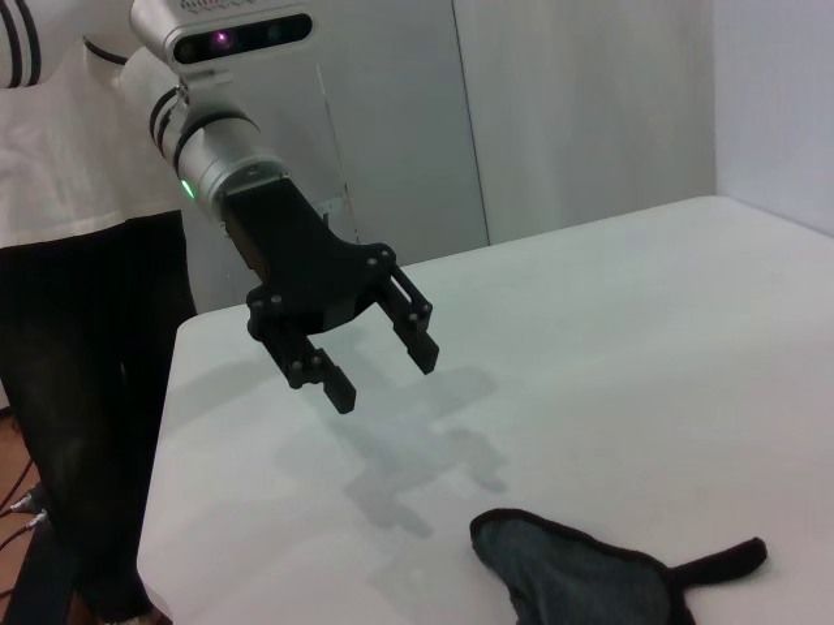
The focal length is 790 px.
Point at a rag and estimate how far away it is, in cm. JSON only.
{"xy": [587, 578], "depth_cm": 37.4}
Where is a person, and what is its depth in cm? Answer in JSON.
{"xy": [78, 261], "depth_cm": 113.1}
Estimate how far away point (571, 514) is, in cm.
42.6
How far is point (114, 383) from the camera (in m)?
1.241
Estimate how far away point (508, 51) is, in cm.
162.7
